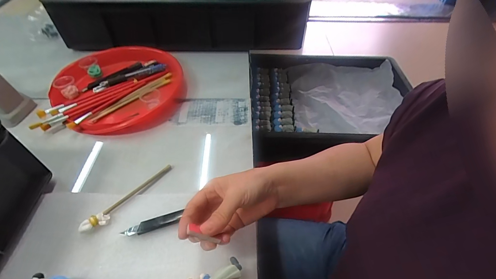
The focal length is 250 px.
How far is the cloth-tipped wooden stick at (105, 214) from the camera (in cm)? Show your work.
Edge pixels: (78, 230), (171, 169)
Actual size: about 15.9 cm
Apparent size = sqrt((171 - 78)^2 + (230 - 169)^2) = 111 px
Depth = focal length * actual size / apparent size = 250 * 15.9 / 111 = 35.8 cm
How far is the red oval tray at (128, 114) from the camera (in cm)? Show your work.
Edge pixels: (50, 104), (183, 71)
Actual size: about 28.1 cm
Apparent size = sqrt((183 - 50)^2 + (104 - 71)^2) = 137 px
Depth = focal length * actual size / apparent size = 250 * 28.1 / 137 = 51.3 cm
